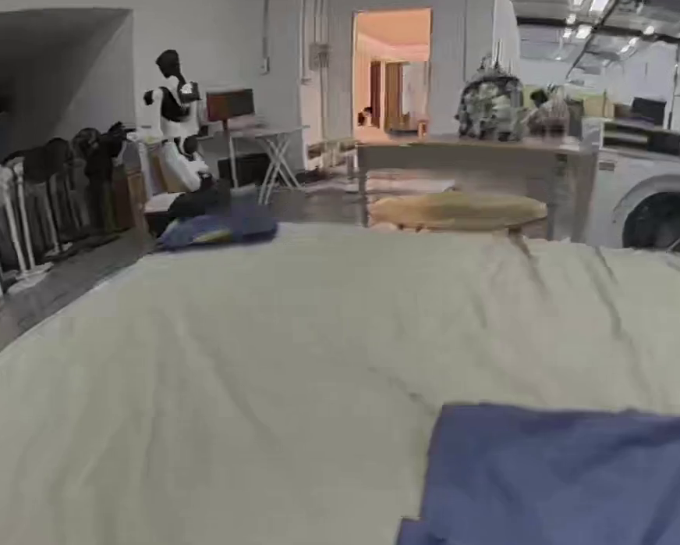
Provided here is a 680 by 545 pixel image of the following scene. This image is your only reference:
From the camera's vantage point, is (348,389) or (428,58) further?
(428,58)

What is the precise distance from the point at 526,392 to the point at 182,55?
5650mm

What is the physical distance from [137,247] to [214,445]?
12.302 feet

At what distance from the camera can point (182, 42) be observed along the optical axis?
4832 millimetres

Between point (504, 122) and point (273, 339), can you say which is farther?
point (504, 122)

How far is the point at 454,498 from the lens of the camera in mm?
279

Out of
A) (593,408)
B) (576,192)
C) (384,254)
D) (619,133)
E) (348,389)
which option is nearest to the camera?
(593,408)

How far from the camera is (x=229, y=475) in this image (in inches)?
13.24

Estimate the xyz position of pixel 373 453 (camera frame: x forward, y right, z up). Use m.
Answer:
(0.338, 0.023, -0.143)

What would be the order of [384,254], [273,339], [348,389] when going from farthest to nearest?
[384,254], [273,339], [348,389]

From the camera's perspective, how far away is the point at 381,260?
783 mm

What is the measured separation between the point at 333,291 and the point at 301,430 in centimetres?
30.3

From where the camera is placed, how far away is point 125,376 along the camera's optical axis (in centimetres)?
49.9

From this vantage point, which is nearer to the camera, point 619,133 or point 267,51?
point 619,133

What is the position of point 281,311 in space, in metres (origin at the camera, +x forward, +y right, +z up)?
(0.608, -0.079, -0.050)

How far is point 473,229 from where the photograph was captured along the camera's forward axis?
1521mm

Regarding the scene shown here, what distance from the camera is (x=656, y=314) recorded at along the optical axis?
1.642 ft

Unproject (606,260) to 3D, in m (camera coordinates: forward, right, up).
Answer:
(0.726, 0.487, 0.039)

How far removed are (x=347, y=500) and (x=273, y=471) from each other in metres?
0.07

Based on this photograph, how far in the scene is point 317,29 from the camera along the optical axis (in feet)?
19.36

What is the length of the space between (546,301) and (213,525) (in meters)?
0.50

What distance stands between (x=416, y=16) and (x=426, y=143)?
5.44 metres

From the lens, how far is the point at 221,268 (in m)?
0.80
